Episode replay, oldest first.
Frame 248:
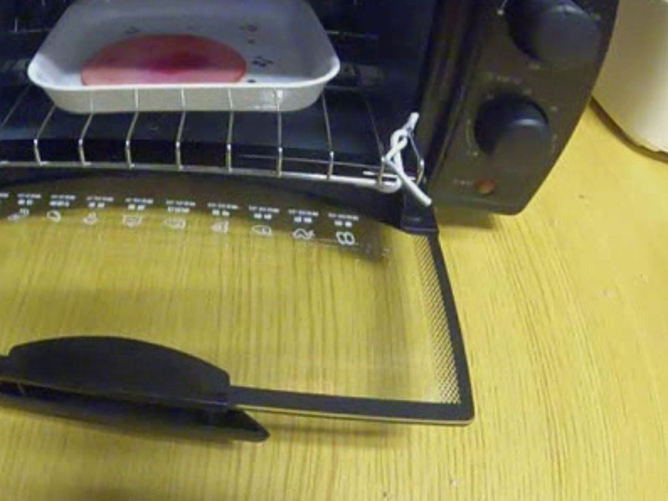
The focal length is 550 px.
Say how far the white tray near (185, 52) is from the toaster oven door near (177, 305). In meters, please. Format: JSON {"result_m": 0.145}
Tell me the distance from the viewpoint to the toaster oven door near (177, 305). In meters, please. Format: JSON {"result_m": 0.246}
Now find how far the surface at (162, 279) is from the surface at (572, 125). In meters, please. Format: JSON {"result_m": 0.226}
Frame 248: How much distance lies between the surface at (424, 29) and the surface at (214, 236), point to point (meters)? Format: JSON {"result_m": 0.157}
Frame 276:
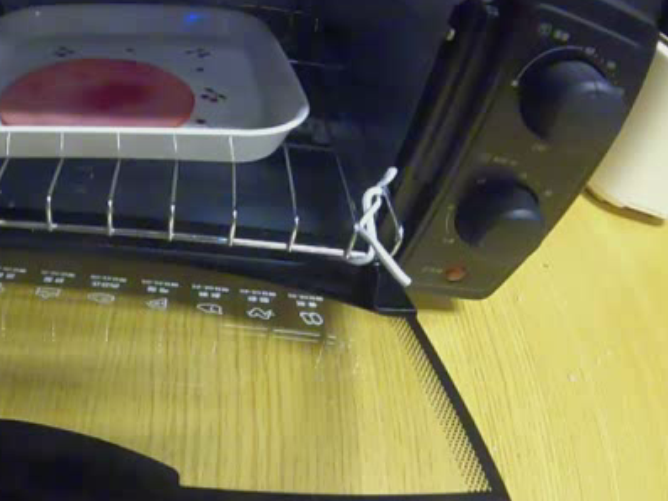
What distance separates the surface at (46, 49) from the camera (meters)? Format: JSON {"result_m": 0.225}
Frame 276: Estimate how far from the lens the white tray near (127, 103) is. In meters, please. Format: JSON {"result_m": 0.203}
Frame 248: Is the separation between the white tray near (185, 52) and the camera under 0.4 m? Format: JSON {"result": true}
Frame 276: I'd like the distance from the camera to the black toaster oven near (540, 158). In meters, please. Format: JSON {"result_m": 0.210}
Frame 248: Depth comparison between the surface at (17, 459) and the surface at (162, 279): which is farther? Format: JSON {"result": "surface at (162, 279)"}
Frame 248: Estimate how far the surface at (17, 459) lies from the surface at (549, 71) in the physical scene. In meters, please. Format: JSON {"result_m": 0.304}
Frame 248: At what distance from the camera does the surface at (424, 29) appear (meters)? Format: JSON {"result_m": 0.231}
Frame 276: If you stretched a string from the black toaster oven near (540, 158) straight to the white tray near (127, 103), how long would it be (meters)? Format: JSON {"result_m": 0.167}
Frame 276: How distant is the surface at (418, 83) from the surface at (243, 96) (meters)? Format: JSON {"result_m": 0.074}
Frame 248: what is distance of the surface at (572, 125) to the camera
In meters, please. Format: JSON {"result_m": 0.255}
